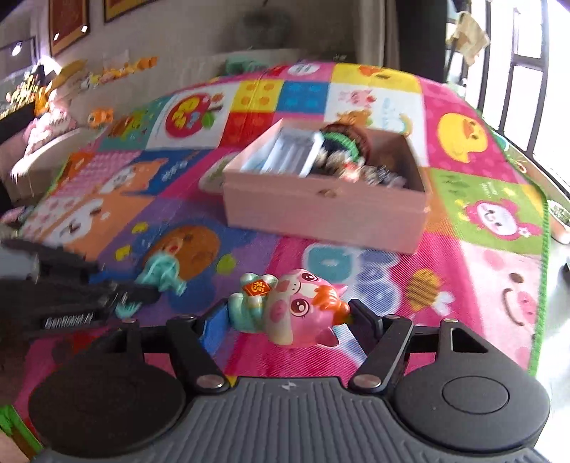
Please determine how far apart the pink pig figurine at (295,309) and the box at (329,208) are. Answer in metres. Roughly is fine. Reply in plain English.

The Euclidean distance from the pink pig figurine at (295,309) to the box at (329,208) measures 0.14 m.

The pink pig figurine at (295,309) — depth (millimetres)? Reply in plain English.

The range from the camera to the pink pig figurine at (295,309) is 119 mm.

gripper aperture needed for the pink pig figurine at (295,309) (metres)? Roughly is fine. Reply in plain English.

The physical width of the pink pig figurine at (295,309) comes out to 0.05 m.

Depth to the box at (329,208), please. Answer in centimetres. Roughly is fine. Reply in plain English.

Measured from the camera, the box at (329,208) is 24 cm away.

